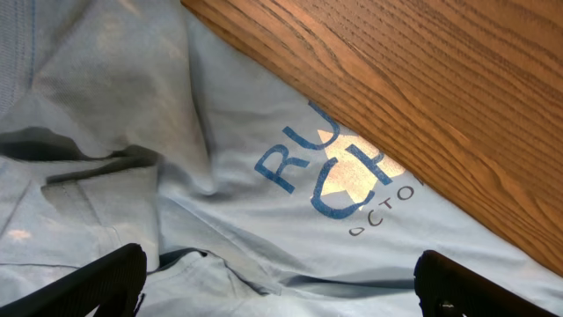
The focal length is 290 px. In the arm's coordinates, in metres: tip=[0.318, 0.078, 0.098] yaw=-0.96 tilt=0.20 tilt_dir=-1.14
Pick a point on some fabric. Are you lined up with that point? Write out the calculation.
Fabric: at (171, 153)
Spot straight below the gripper: (250, 133)
Gap right in the image: about -0.052 m
Gap up in the image: about -0.010 m
Image right, in the arm's axes = (cos(yaw), sin(yaw)) = (cos(-0.96), sin(-0.96)) = (0.574, -0.819)
Image up, in the arm's axes = (-sin(yaw), cos(yaw)) = (0.819, 0.574)
Move = gap right * image right + gap up * image up = -0.052 * (0.574, -0.819) + (-0.010) * (0.819, 0.574) = (-0.038, 0.037) m
Target = tip + move = (0.318, 0.078) + (-0.038, 0.037) = (0.280, 0.115) m
Length of the move = sqrt((-0.038)^2 + 0.037^2) = 0.053 m
Lined up (within 0.02 m)? 0.053 >= 0.02, so no
